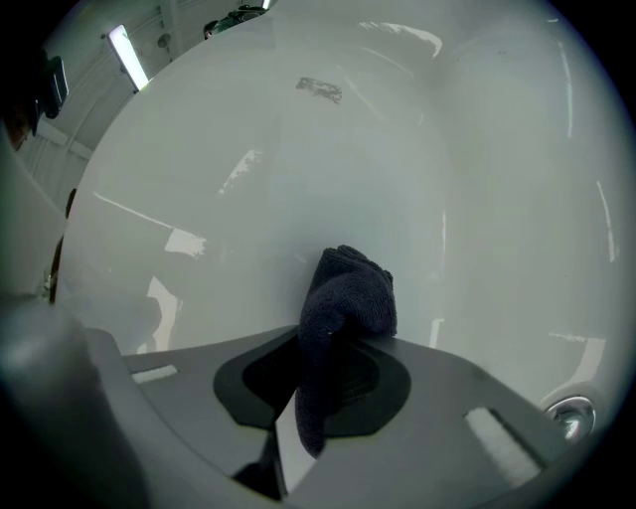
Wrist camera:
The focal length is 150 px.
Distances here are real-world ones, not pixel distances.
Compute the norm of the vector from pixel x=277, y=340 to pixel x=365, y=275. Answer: 6.5 centimetres
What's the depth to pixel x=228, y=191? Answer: 12.9 centimetres
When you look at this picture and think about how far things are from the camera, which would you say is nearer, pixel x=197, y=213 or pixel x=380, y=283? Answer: Pixel x=380, y=283
